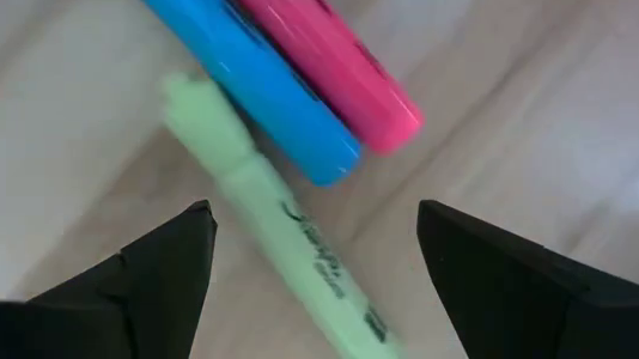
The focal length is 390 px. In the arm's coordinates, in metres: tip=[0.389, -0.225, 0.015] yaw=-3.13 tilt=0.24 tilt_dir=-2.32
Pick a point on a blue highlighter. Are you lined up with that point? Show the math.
Blue highlighter: at (220, 54)
Spot straight below the gripper: (306, 206)
Gap right in the picture ≈ -0.024 m
Gap up in the picture ≈ 0.044 m
Picture right, in the arm's axes = (cos(yaw), sin(yaw)) = (cos(-3.13), sin(-3.13)) = (-1.000, -0.012)
Picture up, in the arm's axes = (-sin(yaw), cos(yaw)) = (0.012, -1.000)
Move = gap right × picture right + gap up × picture up = -0.024 × (-1.000, -0.012) + 0.044 × (0.012, -1.000) = (0.025, -0.044) m
New position = tip + move = (0.389, -0.225) + (0.025, -0.044) = (0.414, -0.269) m
Distance to move = √(0.025² + (-0.044)²) = 0.051 m
Lined up (within 0.02 m)? 0.051 ≥ 0.02, so no
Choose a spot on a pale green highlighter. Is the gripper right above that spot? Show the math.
Pale green highlighter: at (274, 226)
Spot straight below the gripper: (306, 206)
Gap right in the picture ≈ -0.010 m
Gap up in the picture ≈ -0.005 m
Picture right, in the arm's axes = (cos(yaw), sin(yaw)) = (cos(-3.13), sin(-3.13)) = (-1.000, -0.012)
Picture up, in the arm's axes = (-sin(yaw), cos(yaw)) = (0.012, -1.000)
Move = gap right × picture right + gap up × picture up = -0.010 × (-1.000, -0.012) + (-0.005) × (0.012, -1.000) = (0.010, 0.005) m
New position = tip + move = (0.389, -0.225) + (0.010, 0.005) = (0.399, -0.220) m
Distance to move = √(0.010² + 0.005²) = 0.011 m
Lined up (within 0.02 m)? 0.011 < 0.02, so yes
